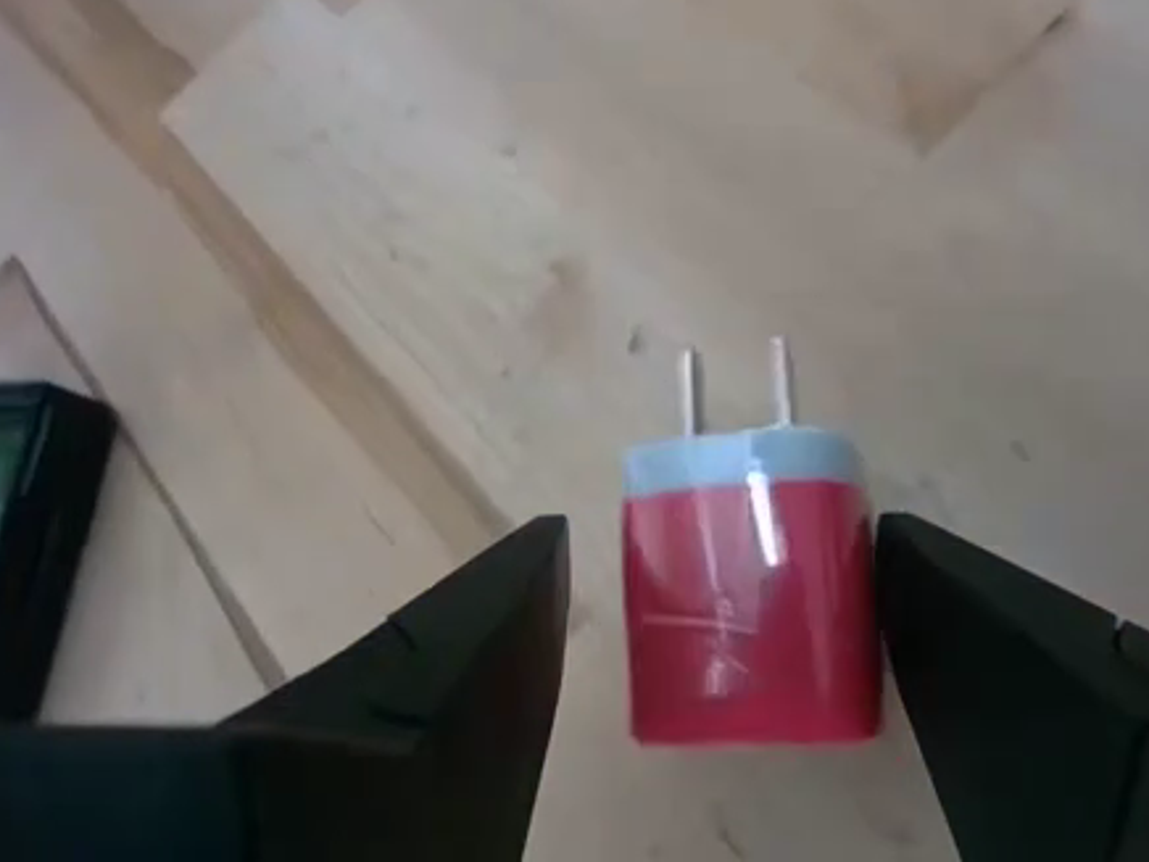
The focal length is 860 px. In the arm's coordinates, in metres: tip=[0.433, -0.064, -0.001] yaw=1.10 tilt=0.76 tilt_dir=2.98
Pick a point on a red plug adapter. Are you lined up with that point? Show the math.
Red plug adapter: at (752, 620)
Going straight down, the gripper lands at: (729, 544)
Offset right in the image: about 0.005 m
Offset up in the image: about -0.011 m
Image right, in the arm's axes = (cos(yaw), sin(yaw)) = (cos(1.10), sin(1.10)) = (0.454, 0.891)
Image up, in the arm's axes = (-sin(yaw), cos(yaw)) = (-0.891, 0.454)
Move = offset right * image right + offset up * image up = 0.005 * (0.454, 0.891) + (-0.011) * (-0.891, 0.454) = (0.012, -0.001) m
Target = tip + move = (0.433, -0.064) + (0.012, -0.001) = (0.445, -0.065) m
Distance to move = sqrt(0.012^2 + (-0.001)^2) = 0.012 m
Lined up (within 0.02 m)? 0.012 < 0.02, so yes
